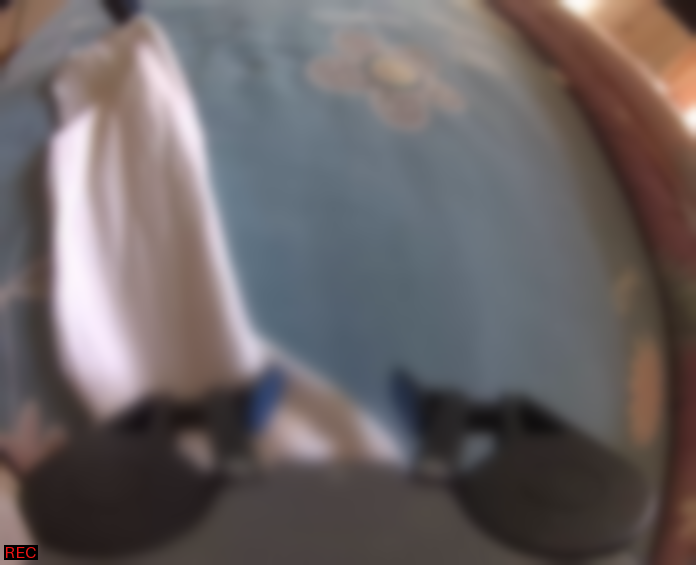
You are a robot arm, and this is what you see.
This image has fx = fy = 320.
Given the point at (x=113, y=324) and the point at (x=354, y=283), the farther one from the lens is the point at (x=354, y=283).
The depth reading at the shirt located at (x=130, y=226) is 4.9 in.
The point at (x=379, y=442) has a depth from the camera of 5.7 in.
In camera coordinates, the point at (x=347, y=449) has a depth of 5.7 in.
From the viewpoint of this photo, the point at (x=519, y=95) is 13.4 in away.
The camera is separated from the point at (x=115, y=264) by 4.8 in.
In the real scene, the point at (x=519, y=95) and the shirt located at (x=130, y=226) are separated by 19.1 in, point to point.
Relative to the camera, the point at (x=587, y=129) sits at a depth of 15.7 in.
